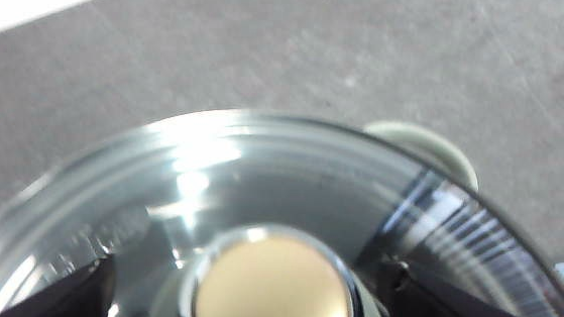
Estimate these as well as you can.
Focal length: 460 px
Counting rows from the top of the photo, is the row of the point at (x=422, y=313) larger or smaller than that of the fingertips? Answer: larger
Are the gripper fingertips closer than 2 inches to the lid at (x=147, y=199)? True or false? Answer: false
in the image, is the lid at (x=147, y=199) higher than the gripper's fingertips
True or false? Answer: true
